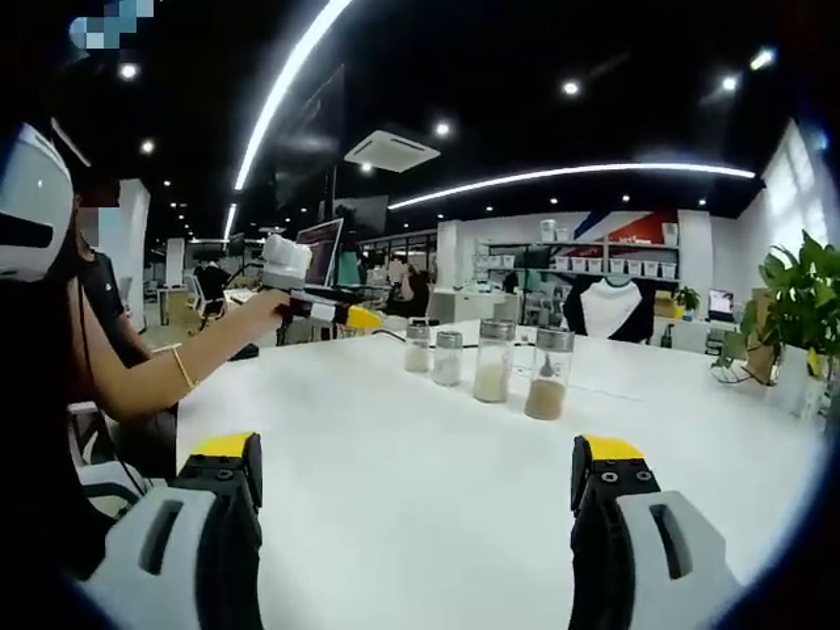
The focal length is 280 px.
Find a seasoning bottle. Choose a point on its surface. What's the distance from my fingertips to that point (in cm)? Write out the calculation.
Where the fingertips would meet: at (439, 428), depth ≈ 12.8 cm
Seasoning bottle: at (496, 334), depth ≈ 38.3 cm
Ahead = object depth − fingertip depth = 38.3 − 12.8 = 25.5 cm
Right of the fingertips ≈ 10.3 cm
Down from the fingertips ≈ -2.9 cm
Total distance = √(ahead² + right² + down²) = √(25.5² + 10.3² + (-2.9)²) = 27.7 cm
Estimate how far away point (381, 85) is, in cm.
196.1
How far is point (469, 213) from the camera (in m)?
5.530
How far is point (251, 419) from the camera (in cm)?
29.4
